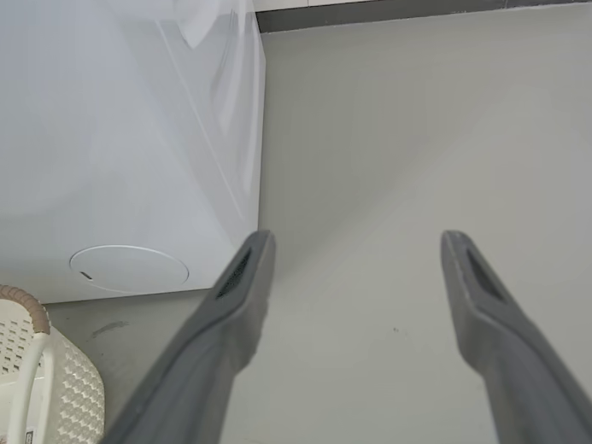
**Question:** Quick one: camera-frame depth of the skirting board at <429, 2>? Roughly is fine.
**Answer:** 0.81 m

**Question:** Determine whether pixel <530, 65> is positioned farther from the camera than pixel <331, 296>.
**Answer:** yes

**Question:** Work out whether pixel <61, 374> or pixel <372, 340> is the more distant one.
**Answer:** pixel <372, 340>

